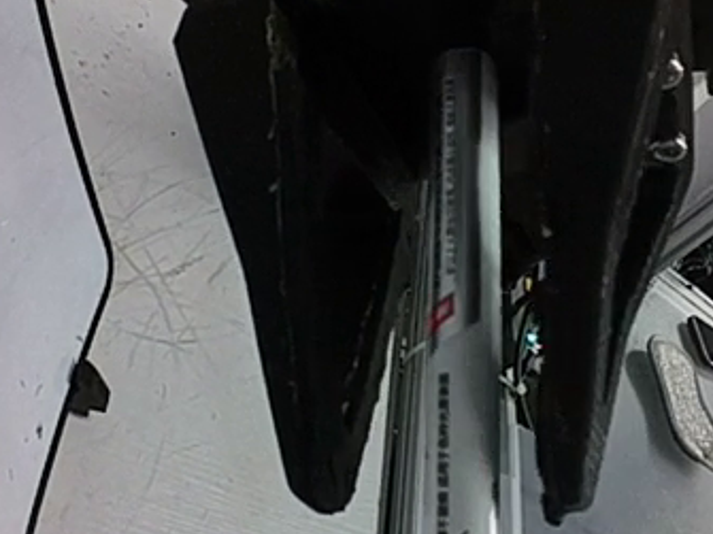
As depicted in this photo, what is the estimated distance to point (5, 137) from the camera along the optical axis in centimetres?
26.1

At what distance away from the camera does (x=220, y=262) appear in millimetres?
481

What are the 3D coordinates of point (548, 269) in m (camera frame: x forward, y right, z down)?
(0.086, 0.023, 0.000)

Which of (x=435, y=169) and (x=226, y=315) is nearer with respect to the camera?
(x=435, y=169)

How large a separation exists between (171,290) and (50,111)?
170mm

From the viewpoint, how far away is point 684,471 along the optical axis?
64.6cm

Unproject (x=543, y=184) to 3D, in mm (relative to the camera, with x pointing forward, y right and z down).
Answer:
(87, 23, -10)

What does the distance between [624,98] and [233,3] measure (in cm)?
6.1

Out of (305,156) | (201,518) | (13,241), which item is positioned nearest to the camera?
(305,156)

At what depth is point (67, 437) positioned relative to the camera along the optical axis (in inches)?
13.74

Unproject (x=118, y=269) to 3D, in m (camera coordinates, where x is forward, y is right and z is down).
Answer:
(0.430, -0.146, 0.000)

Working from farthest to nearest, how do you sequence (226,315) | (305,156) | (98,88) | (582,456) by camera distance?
1. (98,88)
2. (226,315)
3. (305,156)
4. (582,456)

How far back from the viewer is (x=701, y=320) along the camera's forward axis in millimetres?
839

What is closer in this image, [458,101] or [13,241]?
[458,101]

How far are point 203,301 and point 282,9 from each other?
0.36 metres

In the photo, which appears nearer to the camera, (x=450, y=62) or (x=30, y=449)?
(x=450, y=62)

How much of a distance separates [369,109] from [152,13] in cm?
53.5

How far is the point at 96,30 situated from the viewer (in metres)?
0.54

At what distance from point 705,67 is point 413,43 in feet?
0.20

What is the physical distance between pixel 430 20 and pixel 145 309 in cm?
34.7

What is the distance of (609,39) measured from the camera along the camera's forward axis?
8.5 centimetres

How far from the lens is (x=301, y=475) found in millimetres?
99

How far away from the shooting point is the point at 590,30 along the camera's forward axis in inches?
3.39
